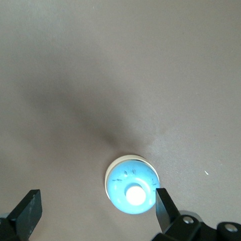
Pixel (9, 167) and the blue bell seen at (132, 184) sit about 15.2 centimetres from each other.
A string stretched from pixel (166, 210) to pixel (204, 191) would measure 14.6 centimetres.
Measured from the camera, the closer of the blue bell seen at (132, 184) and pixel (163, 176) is the blue bell seen at (132, 184).
